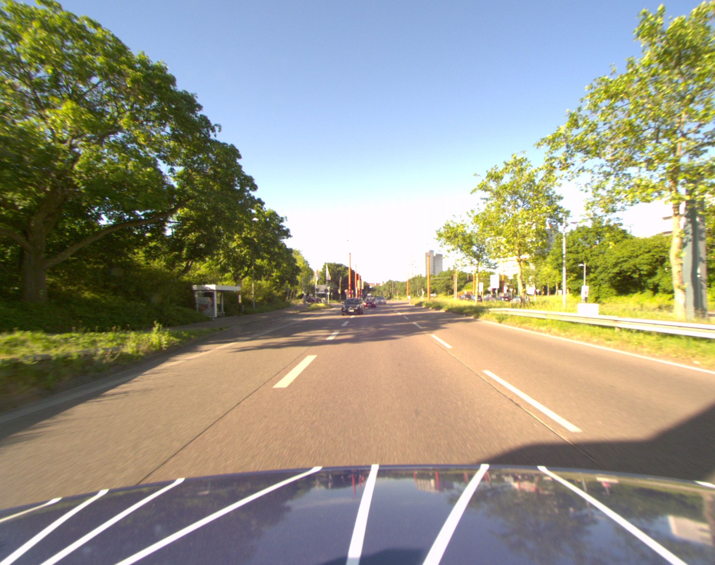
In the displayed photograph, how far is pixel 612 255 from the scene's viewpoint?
4144 cm

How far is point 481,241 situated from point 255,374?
1225 inches

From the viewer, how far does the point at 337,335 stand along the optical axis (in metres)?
14.4

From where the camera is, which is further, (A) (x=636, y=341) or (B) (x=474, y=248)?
(B) (x=474, y=248)

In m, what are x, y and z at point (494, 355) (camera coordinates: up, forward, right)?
(-1.97, 8.37, 3.68)

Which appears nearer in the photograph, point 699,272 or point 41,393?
point 41,393

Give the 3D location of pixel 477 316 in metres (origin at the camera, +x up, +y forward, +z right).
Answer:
(-2.10, 19.64, 7.51)

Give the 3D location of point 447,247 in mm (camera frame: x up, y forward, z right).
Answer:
(3868, 36388, 10258)

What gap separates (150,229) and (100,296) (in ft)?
14.5

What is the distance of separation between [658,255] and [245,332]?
45236 millimetres

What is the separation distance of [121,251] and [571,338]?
1882 cm

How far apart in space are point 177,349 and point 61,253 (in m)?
8.53

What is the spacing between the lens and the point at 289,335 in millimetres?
14814

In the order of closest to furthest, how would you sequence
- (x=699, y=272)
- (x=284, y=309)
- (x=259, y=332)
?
1. (x=699, y=272)
2. (x=259, y=332)
3. (x=284, y=309)

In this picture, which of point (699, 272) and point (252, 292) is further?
point (252, 292)

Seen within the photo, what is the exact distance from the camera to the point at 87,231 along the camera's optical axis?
51.5 ft

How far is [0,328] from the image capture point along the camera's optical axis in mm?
10041

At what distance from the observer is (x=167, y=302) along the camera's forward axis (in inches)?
733

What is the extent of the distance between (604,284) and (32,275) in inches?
2424

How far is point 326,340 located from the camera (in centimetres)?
1261

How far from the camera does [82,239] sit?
47.1ft

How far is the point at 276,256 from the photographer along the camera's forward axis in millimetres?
34852

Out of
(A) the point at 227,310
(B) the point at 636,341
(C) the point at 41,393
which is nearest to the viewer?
(C) the point at 41,393
